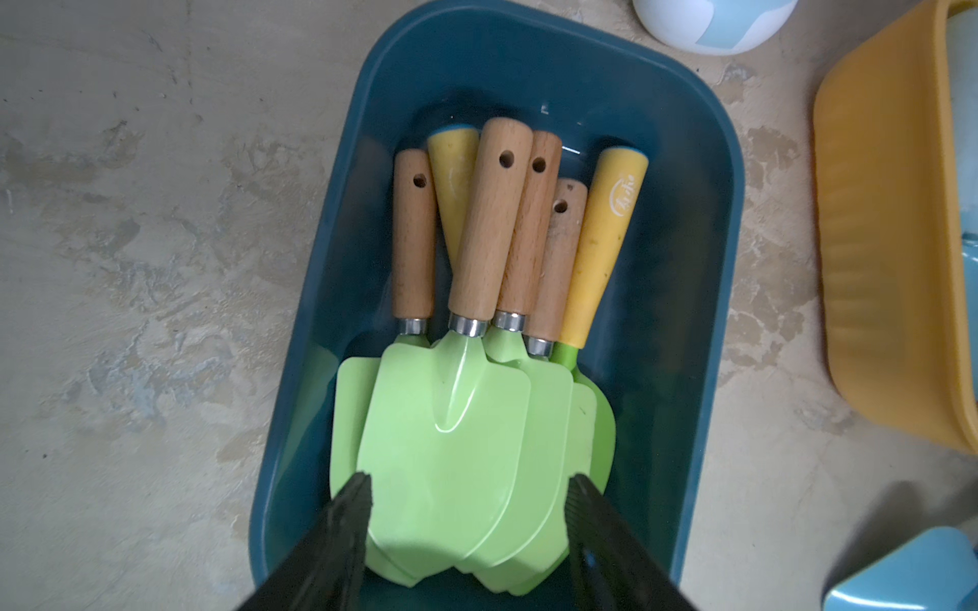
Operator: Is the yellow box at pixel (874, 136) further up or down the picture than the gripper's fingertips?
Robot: Up
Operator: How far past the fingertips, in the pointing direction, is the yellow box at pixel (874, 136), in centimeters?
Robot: Approx. 14 cm
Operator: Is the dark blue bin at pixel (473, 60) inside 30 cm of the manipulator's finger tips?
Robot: Yes
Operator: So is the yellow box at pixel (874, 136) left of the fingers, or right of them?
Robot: Right
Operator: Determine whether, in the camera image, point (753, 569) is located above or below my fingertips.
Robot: Below
